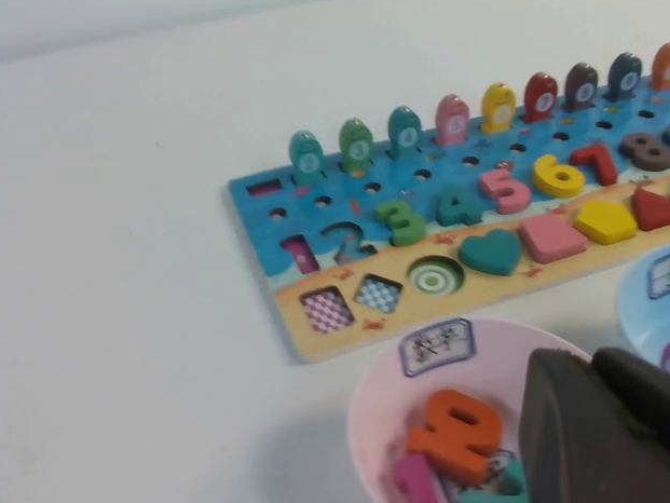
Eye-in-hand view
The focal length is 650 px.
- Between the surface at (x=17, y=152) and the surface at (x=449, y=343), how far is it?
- The actual distance between the surface at (x=449, y=343) and the surface at (x=17, y=152) is close to 0.397 meters.
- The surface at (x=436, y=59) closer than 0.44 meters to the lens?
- No.
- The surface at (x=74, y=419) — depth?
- The z-distance from the camera to the surface at (x=74, y=419) is 0.340 meters.
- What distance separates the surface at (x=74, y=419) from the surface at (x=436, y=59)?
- The vector from the surface at (x=74, y=419) to the surface at (x=436, y=59) has a length of 0.444 meters.
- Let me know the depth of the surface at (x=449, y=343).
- The image puts the surface at (x=449, y=343) at a depth of 0.315 meters.
